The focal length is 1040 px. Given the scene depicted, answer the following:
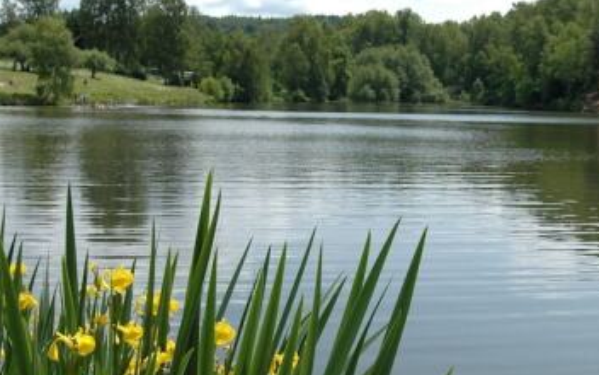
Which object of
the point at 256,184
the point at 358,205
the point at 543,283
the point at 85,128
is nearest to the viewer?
the point at 543,283

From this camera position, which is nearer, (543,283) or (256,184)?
(543,283)

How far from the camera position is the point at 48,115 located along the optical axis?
210ft

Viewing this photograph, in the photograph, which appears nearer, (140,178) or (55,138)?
(140,178)

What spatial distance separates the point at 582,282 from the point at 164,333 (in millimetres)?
9243

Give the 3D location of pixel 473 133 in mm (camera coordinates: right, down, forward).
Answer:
(8319, -2558, 49382)

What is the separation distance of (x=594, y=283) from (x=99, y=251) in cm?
602

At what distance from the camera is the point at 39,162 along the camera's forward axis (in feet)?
89.1

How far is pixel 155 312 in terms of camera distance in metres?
3.10

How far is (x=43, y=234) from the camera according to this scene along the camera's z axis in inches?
560

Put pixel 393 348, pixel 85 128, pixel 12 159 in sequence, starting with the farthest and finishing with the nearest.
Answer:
pixel 85 128, pixel 12 159, pixel 393 348

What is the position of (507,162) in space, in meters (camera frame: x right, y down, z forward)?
(6.11, -0.73, 30.29)

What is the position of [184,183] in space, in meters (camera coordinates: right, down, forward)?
(-2.48, -0.09, 22.66)

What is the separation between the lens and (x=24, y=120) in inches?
2134

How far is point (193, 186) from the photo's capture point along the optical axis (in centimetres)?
2191

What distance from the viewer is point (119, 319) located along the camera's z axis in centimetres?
323

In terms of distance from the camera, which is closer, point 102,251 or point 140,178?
point 102,251

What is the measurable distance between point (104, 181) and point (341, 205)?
21.0 ft

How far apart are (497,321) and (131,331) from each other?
7.11 meters

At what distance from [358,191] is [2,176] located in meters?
7.84

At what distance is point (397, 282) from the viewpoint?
1148cm

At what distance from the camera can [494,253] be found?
44.0ft

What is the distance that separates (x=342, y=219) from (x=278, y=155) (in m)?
15.2
